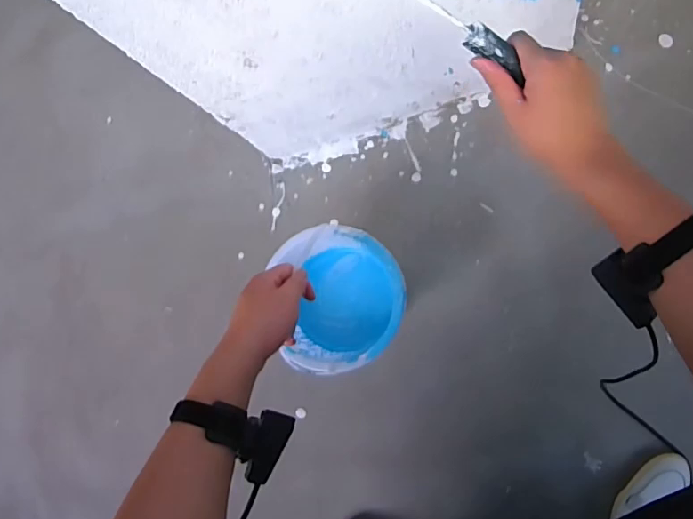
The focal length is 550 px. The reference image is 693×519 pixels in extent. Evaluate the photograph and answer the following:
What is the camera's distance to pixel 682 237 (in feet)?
1.171

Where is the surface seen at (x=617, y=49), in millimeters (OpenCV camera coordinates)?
(411, -294, 706)

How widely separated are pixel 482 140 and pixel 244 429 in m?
0.511

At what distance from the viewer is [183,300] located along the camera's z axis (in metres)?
0.871

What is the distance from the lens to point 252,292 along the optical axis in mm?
535

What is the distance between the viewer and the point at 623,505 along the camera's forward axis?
0.626m

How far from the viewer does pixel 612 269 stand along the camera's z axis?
1.388ft

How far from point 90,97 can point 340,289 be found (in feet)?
2.099

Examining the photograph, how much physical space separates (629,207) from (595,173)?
0.040m

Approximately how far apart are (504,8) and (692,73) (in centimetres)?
36.5

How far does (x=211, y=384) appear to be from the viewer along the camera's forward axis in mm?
447

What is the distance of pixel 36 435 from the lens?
94.5 centimetres

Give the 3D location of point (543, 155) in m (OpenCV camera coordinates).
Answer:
(0.159, -0.079, 0.417)

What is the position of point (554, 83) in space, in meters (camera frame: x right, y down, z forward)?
(0.170, -0.136, 0.404)

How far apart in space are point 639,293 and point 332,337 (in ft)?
1.367

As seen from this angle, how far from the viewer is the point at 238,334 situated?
48.0 centimetres

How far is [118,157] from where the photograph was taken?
36.74 inches
